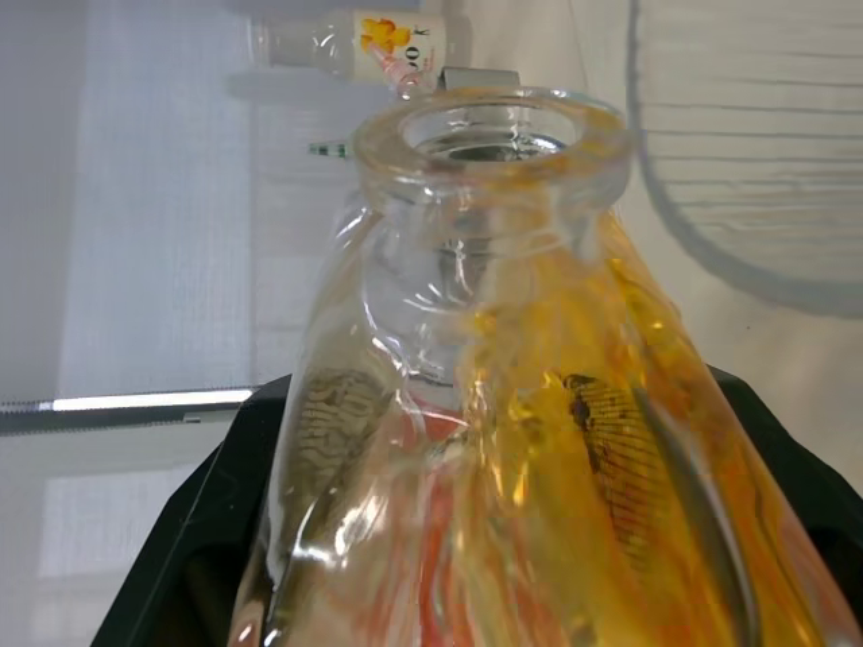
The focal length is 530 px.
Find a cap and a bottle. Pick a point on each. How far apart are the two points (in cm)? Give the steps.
Cap: pixel (277, 41), depth ≈ 45.2 cm
Bottle: pixel (337, 43), depth ≈ 45.4 cm
Offset across the image ≈ 5.2 cm
Depth offset = 45.4 − 45.2 = 0.2 cm
Straight-line distance = √(offset across the image² + depth offset²) = √(5.2² + 0.2²) = 5.2 cm
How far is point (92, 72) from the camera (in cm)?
64.1
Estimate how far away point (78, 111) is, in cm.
63.5
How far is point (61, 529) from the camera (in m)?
0.602
